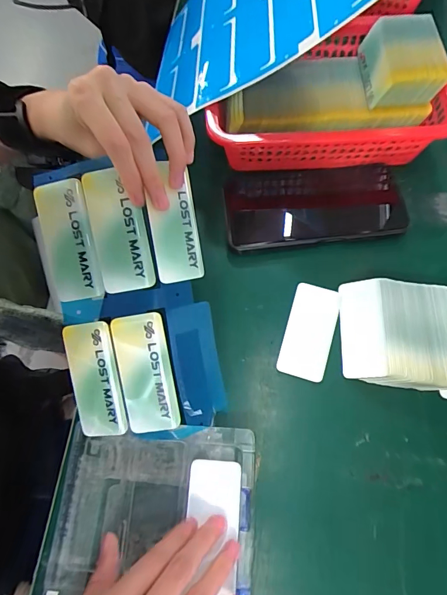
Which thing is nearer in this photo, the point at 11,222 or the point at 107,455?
the point at 107,455

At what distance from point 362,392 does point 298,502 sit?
0.315 feet

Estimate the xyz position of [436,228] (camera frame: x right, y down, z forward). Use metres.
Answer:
(0.202, -0.066, 0.363)

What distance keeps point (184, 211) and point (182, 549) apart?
21.8cm

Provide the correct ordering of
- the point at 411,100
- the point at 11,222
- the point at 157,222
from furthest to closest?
the point at 11,222 → the point at 411,100 → the point at 157,222

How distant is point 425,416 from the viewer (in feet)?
0.972

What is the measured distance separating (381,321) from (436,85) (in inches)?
8.85

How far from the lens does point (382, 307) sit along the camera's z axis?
12.36 inches

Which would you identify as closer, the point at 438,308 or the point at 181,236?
the point at 181,236

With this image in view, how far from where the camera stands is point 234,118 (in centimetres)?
36.8

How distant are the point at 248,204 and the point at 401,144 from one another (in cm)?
15.7

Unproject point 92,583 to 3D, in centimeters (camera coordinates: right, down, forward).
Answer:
(-7.5, 16.5, 22.1)

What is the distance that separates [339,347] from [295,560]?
6.21 inches

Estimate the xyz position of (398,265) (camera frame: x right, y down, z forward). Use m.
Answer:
(0.158, -0.029, 0.346)

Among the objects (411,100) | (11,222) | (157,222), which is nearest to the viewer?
(157,222)

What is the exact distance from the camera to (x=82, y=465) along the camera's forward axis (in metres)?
0.288

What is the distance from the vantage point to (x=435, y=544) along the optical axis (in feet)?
0.878

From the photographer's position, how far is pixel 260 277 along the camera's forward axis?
1.135 ft

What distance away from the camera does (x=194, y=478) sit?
27.4 cm

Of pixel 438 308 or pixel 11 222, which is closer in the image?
pixel 438 308

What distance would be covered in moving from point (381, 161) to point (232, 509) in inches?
13.21

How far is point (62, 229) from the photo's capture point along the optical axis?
0.270 m

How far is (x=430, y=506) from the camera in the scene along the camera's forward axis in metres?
0.276
